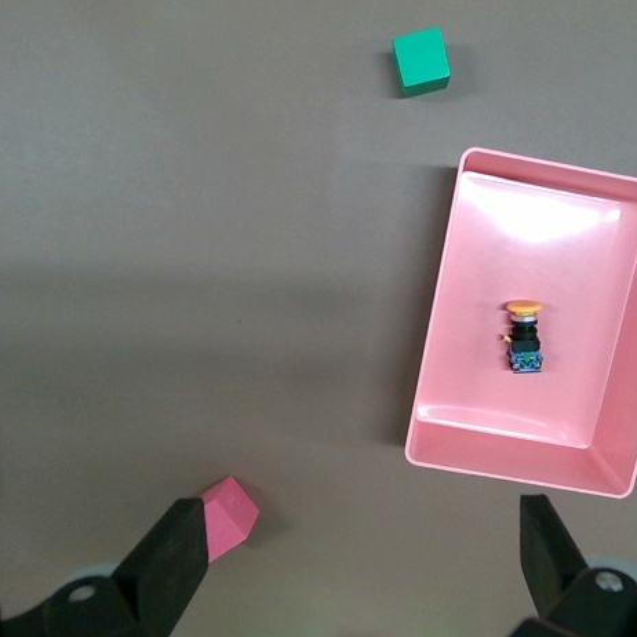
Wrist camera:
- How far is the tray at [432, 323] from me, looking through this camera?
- About 575 mm
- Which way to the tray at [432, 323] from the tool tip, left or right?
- Right
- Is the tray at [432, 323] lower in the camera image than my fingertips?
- No
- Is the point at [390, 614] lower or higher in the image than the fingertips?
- Lower
